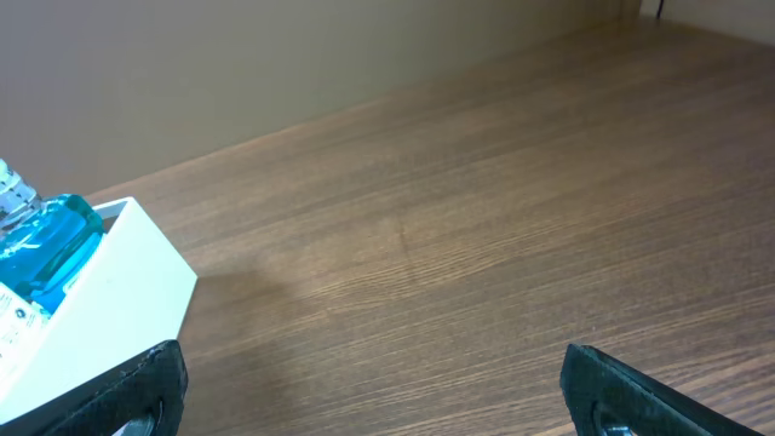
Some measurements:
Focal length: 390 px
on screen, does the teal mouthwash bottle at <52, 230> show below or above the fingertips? above
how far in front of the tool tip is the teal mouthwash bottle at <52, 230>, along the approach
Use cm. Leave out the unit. 15.3
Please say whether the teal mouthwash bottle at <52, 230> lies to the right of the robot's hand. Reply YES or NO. NO
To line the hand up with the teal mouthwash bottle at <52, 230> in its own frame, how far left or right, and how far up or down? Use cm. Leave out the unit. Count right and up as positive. [-21.6, -4.2]
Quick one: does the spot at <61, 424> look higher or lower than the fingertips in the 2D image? lower
